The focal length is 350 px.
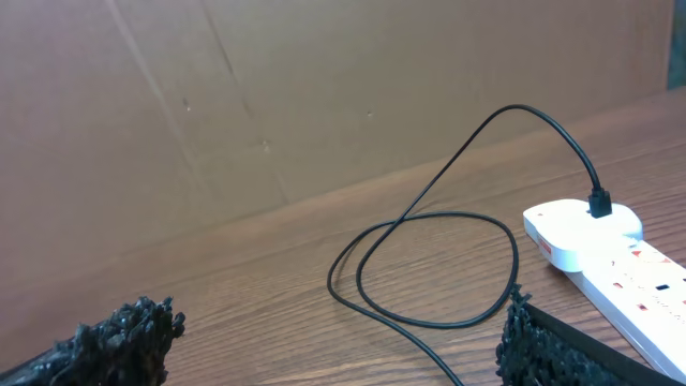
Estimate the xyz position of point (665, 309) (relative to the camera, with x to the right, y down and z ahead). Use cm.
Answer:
(22.1, 8.0, 23.4)

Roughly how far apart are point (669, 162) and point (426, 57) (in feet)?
1.12

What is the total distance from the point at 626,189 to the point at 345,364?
366 mm

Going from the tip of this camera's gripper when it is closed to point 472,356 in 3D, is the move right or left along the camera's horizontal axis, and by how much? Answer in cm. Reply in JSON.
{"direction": "right", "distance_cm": 10.7}

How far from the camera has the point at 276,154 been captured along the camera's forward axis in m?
0.63

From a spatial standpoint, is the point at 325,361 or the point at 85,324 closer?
the point at 325,361

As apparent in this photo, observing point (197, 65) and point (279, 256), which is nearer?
point (279, 256)

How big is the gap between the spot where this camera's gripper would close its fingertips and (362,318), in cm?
27.4

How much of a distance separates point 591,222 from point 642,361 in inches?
4.16

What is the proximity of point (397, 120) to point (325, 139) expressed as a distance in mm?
130

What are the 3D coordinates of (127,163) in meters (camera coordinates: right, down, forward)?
(-0.396, -0.053, 0.642)

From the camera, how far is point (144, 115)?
23.76 inches

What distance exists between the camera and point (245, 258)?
0.54 metres

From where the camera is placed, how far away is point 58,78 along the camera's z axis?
578 mm

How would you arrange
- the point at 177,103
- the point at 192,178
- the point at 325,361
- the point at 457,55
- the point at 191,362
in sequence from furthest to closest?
1. the point at 192,178
2. the point at 177,103
3. the point at 457,55
4. the point at 191,362
5. the point at 325,361

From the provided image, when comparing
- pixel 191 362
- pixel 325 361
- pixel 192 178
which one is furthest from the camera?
pixel 192 178

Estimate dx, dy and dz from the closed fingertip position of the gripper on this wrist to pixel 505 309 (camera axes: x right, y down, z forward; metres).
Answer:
(0.147, 0.069, 0.212)

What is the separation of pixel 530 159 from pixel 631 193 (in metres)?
0.15

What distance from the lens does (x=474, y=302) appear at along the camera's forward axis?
1.063 feet

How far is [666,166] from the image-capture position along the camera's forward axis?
15.83 inches

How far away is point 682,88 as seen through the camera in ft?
1.82

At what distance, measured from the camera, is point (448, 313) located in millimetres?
322

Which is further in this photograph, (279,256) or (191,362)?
(279,256)

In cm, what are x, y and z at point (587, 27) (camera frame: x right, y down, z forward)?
(38.4, -25.5, 53.2)

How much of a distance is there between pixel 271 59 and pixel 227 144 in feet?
0.56

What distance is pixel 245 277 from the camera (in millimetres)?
492

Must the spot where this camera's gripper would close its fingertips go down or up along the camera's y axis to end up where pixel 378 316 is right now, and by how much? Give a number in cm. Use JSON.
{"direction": "down", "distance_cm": 8.1}
